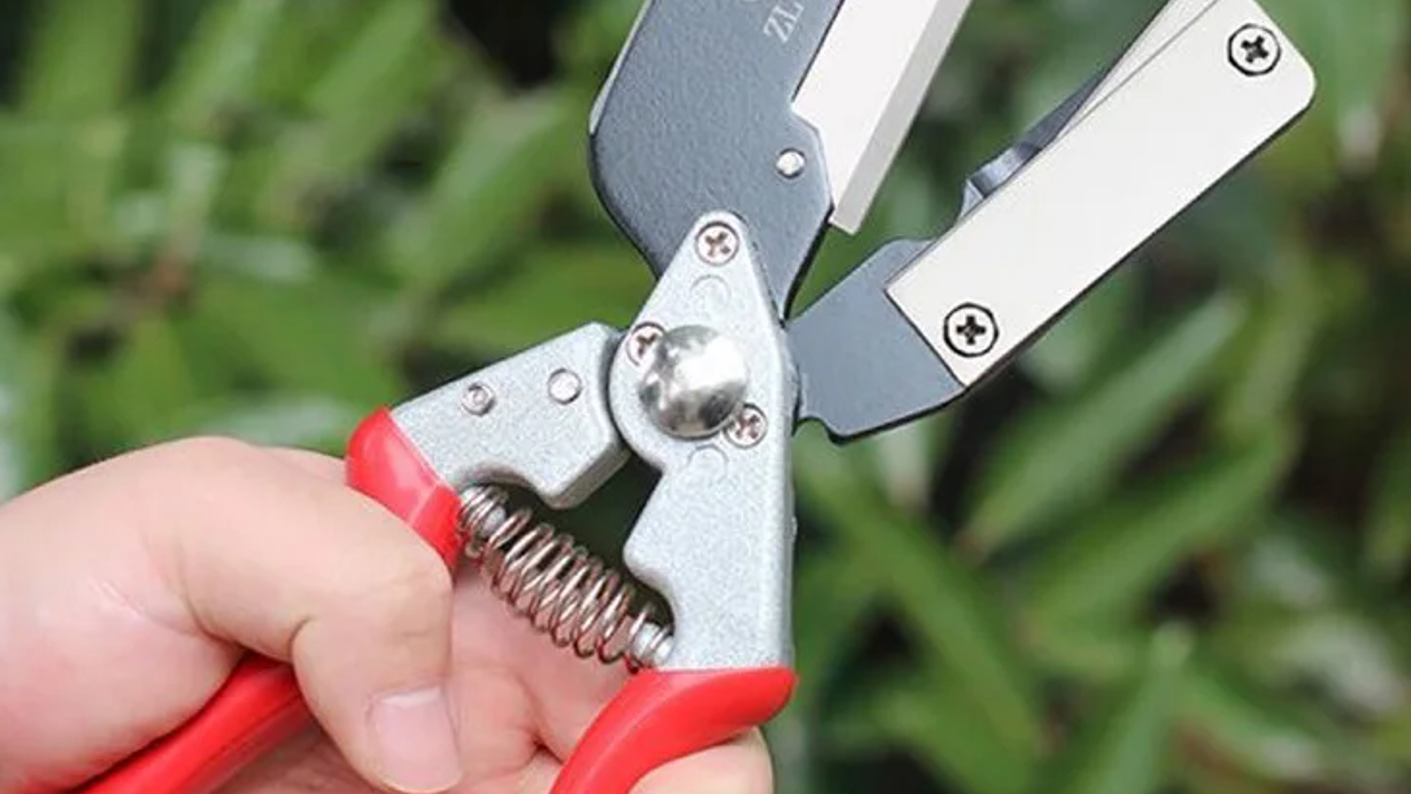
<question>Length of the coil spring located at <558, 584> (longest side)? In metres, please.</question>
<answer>That's around 0.032 metres.</answer>
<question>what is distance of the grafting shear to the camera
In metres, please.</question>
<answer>It's roughly 0.564 metres from the lens.</answer>
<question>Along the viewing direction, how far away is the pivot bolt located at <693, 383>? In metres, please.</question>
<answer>Close to 0.555 metres.</answer>
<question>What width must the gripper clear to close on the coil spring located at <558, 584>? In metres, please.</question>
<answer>About 0.012 metres, judging by the image.</answer>
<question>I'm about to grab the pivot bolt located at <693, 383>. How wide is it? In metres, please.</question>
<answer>Looks like 0.015 metres.</answer>
